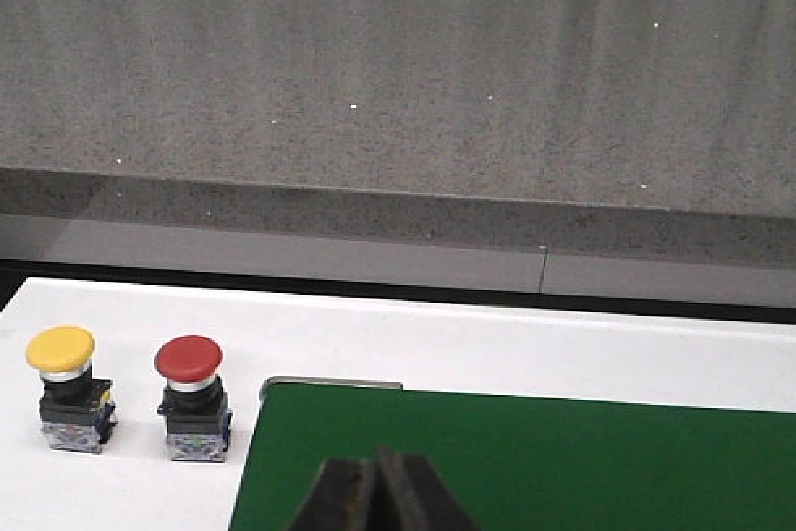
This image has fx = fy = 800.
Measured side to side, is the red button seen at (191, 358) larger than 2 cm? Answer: yes
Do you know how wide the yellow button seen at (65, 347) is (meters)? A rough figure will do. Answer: I'd put it at 0.04 m.
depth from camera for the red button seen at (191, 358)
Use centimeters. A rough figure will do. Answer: Its depth is about 46 cm.
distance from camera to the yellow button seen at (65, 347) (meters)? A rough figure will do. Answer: Its depth is about 0.47 m.
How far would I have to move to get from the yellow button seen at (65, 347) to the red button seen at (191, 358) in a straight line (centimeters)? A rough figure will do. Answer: Around 7 cm, point to point.
